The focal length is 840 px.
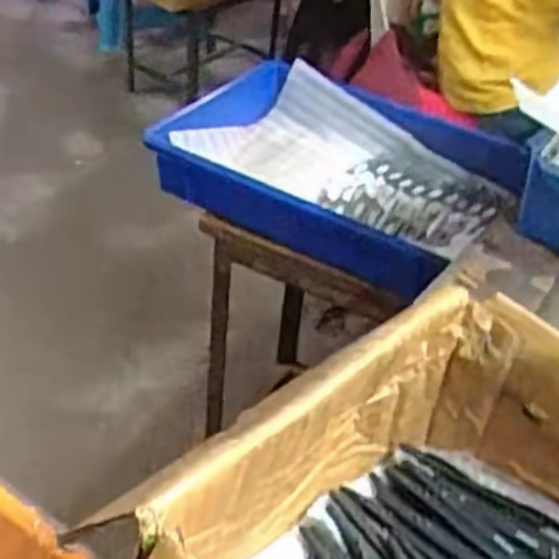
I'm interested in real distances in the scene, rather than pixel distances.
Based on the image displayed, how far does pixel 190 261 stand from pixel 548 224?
1.015m

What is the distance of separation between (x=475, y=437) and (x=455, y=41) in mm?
1005

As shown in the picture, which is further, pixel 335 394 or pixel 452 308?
pixel 452 308

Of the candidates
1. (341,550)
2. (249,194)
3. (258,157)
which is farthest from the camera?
(258,157)

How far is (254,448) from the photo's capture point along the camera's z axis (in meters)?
0.330

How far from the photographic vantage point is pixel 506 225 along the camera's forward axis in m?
0.718

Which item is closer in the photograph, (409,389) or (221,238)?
(409,389)

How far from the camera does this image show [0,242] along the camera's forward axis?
176.3 cm

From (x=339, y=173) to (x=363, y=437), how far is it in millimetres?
679

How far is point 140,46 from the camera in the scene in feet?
8.319

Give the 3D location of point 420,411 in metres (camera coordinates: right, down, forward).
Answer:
(0.077, 0.071, 0.456)

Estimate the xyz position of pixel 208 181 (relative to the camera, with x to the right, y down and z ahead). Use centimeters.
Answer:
(-8.2, -11.3, 96.6)

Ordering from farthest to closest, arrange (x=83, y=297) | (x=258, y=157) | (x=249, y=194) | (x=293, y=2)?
1. (x=293, y=2)
2. (x=83, y=297)
3. (x=258, y=157)
4. (x=249, y=194)

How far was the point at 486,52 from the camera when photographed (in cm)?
134.7

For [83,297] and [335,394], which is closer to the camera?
[335,394]

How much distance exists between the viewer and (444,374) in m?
0.440

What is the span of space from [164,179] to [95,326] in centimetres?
72.1

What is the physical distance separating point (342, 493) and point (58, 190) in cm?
149.5

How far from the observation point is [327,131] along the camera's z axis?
45.73 inches

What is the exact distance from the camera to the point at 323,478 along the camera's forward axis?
431 millimetres

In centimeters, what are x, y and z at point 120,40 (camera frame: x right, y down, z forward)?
(-48.3, -72.5, 253.5)

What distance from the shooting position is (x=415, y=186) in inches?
42.22

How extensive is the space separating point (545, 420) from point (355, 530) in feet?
0.362
